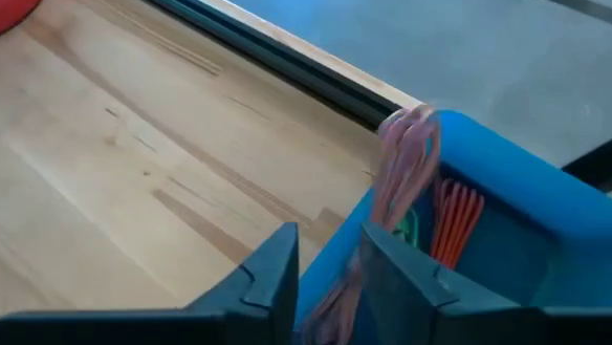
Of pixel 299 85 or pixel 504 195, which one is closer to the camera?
pixel 504 195

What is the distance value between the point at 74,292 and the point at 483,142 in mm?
293

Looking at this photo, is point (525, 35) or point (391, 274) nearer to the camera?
point (391, 274)

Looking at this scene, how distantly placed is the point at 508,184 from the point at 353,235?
105 mm

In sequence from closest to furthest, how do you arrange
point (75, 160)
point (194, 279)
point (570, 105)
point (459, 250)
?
1. point (459, 250)
2. point (194, 279)
3. point (75, 160)
4. point (570, 105)

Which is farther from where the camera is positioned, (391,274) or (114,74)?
(114,74)

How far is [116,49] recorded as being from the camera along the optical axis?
1.064 feet

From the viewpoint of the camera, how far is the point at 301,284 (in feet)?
0.570

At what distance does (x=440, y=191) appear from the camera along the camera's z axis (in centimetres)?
22.4

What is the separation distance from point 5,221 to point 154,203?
12.4 centimetres

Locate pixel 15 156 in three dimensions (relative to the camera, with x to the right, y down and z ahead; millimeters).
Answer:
(-253, -14, 289)

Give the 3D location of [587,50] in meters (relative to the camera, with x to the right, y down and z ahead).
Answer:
(1.016, -0.440, 1.237)

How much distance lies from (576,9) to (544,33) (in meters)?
0.175

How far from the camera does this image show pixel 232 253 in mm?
244

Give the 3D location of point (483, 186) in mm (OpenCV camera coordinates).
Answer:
(116, 9, 223)

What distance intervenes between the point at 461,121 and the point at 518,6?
1.482m

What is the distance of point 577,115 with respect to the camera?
3.699ft

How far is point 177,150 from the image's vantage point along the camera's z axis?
0.913 ft

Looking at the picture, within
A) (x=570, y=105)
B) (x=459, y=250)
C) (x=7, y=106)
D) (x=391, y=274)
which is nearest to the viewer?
(x=391, y=274)

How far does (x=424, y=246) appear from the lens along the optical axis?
0.697ft

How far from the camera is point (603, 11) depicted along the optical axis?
1.282m

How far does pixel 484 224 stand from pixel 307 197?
123 mm

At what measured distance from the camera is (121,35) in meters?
0.331
